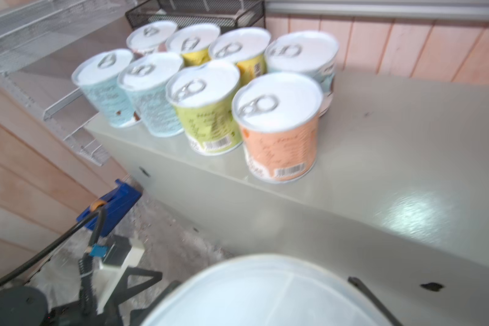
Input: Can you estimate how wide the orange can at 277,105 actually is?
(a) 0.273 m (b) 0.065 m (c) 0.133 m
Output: (b) 0.065 m
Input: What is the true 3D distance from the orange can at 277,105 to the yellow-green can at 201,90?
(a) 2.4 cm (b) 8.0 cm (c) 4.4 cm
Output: (b) 8.0 cm
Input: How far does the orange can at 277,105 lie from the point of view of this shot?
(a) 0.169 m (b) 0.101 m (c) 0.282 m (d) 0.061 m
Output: (a) 0.169 m
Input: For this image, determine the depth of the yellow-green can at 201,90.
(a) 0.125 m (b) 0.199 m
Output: (b) 0.199 m
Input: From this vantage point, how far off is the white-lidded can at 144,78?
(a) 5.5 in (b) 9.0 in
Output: (b) 9.0 in
